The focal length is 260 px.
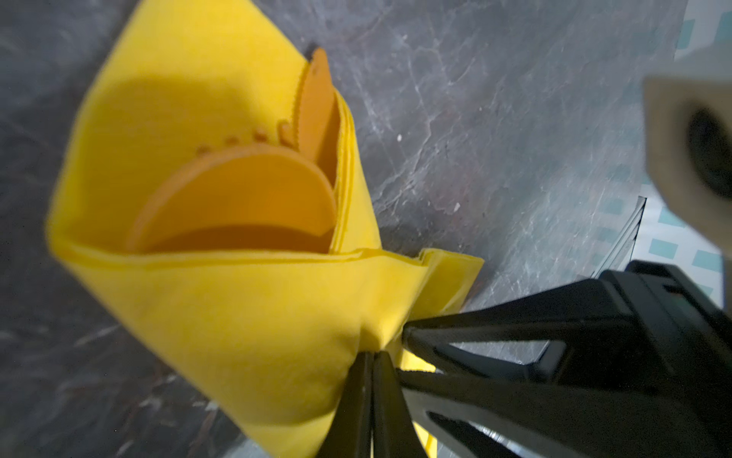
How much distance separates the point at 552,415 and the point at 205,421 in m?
0.095

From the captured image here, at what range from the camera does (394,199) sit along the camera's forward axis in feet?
0.313

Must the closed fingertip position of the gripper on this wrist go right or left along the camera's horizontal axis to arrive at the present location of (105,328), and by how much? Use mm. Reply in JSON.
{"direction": "left", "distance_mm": 56}

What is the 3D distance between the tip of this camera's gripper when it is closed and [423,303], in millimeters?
36

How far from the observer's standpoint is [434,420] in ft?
0.303

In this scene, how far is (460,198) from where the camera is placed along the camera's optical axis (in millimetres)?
119

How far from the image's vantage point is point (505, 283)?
172mm

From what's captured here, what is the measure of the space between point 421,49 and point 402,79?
12 mm

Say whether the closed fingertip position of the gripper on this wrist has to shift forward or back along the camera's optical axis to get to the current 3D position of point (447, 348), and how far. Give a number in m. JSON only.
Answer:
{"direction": "forward", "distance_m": 0.020}

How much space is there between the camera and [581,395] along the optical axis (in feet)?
0.222

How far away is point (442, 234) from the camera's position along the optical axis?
4.63 inches

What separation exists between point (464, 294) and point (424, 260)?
0.040 metres

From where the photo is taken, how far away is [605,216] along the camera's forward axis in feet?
0.963

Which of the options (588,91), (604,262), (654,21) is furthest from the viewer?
(604,262)

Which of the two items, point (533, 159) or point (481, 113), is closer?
point (481, 113)

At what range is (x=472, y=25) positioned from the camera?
9.7 cm

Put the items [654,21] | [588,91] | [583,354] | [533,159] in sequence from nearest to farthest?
1. [583,354]
2. [533,159]
3. [588,91]
4. [654,21]

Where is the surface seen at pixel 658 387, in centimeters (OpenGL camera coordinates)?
(8.1, -4.4, -7.2)

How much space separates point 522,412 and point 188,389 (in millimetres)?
90

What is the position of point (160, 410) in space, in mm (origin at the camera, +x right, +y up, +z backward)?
(-54, -45, -65)

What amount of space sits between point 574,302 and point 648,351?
0.068ft

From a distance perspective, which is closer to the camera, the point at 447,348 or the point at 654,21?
the point at 447,348

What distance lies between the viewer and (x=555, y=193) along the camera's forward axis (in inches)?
7.35

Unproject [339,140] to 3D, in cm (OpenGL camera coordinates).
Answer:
(-0.9, 2.1, -7.2)

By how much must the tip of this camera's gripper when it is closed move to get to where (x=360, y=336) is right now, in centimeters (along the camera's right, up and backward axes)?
(-0.3, 1.4, 0.6)

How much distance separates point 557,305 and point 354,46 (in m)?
0.106

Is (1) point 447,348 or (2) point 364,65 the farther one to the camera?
(1) point 447,348
